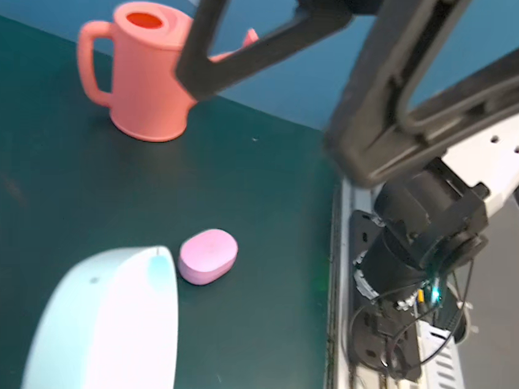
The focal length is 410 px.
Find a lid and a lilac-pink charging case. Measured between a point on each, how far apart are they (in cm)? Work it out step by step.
Lid: at (98, 376), depth ~ 8.0 cm
Lilac-pink charging case: at (208, 253), depth ~ 37.5 cm
Offset across the image ~ 0.8 cm
Depth offset = 37.5 - 8.0 = 29.5 cm
Total distance = sqrt(offset across the image**2 + depth offset**2) = sqrt(0.8**2 + 29.5**2) = 29.5 cm
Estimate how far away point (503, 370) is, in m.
0.419
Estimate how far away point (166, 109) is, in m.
0.465
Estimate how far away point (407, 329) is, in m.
0.388
